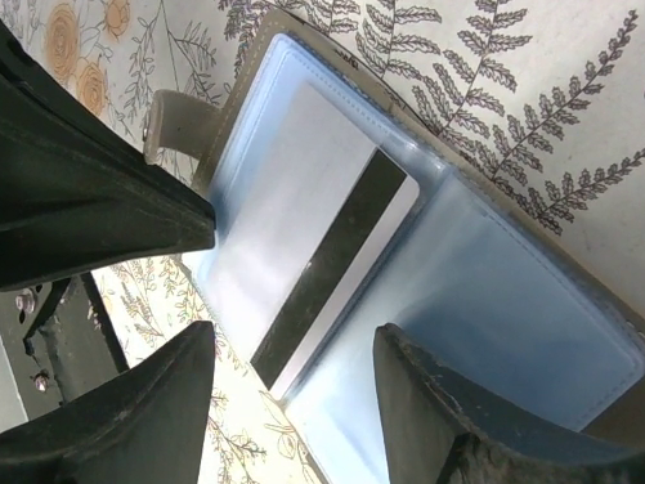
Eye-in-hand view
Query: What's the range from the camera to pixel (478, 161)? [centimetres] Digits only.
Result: 14.2
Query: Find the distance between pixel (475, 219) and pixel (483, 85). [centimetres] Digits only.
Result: 3.4
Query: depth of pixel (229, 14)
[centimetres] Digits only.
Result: 19.7
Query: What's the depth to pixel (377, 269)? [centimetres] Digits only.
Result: 15.2
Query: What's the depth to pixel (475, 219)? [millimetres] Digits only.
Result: 134
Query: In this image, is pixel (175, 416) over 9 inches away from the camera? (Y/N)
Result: N
